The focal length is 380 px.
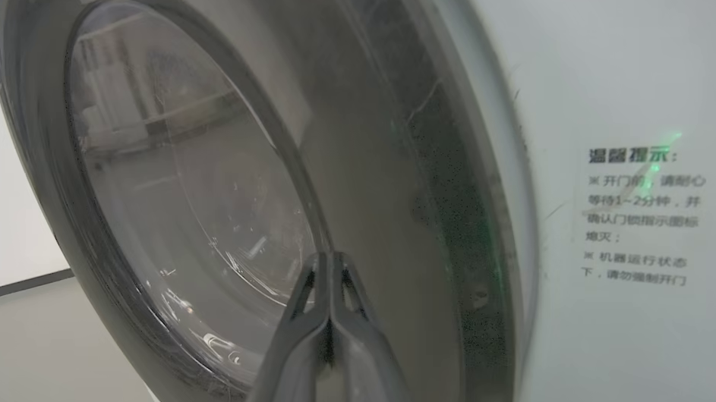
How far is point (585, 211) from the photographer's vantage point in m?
0.123

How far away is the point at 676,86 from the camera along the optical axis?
10.1 cm

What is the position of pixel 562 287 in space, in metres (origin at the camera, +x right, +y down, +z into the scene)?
(0.071, 0.030, 0.138)

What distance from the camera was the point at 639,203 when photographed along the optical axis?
0.375 ft

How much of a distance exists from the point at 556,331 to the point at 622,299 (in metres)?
0.027

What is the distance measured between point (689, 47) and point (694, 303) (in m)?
0.073

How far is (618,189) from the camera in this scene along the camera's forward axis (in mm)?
116

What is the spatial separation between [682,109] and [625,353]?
0.082 m

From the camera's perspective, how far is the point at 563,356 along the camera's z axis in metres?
0.147

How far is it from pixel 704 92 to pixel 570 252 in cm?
5.7

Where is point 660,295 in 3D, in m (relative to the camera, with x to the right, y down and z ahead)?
(0.092, 0.029, 0.121)

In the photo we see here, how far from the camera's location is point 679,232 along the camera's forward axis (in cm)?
11.2

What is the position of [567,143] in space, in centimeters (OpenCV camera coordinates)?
(6.3, -1.7, 11.9)

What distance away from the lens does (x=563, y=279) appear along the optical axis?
5.36 inches

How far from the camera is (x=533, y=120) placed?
122 mm

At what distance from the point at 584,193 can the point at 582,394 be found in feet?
0.266

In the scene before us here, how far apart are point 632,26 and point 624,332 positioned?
0.095 metres

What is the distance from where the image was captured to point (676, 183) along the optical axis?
108 millimetres
